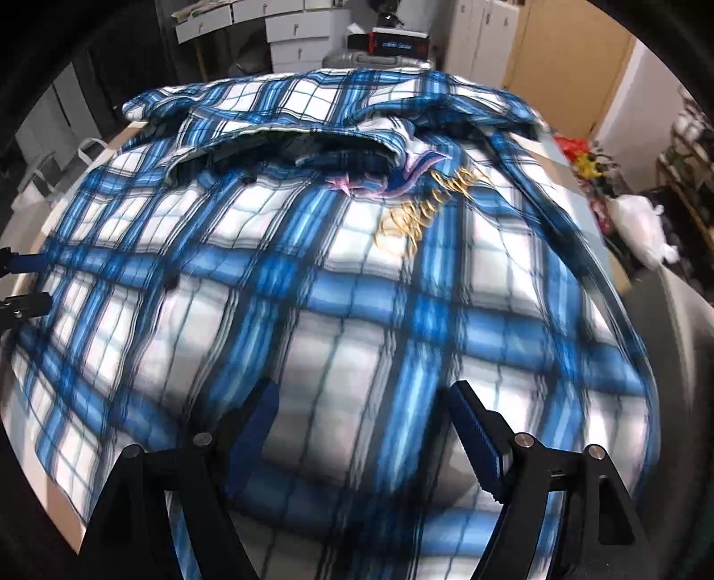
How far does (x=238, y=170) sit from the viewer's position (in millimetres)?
172

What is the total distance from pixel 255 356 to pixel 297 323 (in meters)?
0.025

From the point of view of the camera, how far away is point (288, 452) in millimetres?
101

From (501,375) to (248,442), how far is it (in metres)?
0.110

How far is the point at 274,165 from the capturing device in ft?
0.580

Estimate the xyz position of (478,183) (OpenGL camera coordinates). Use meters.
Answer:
(0.081, 0.091, -0.171)

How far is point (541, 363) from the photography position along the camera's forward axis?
0.380 ft

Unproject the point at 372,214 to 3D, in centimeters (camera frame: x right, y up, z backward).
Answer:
(0.4, 5.7, -15.8)

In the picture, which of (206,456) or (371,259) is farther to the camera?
(371,259)

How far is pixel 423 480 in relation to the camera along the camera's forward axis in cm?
9.7

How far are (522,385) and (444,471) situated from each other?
5.5 centimetres

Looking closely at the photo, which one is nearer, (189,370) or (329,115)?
(189,370)

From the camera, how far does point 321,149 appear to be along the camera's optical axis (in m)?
0.168

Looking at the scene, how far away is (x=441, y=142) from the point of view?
0.196 meters

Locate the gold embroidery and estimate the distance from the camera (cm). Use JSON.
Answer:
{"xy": [424, 214], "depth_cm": 15.5}

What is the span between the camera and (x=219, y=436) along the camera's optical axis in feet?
0.232

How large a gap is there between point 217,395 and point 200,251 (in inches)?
3.45

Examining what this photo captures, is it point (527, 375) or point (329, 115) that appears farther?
point (329, 115)
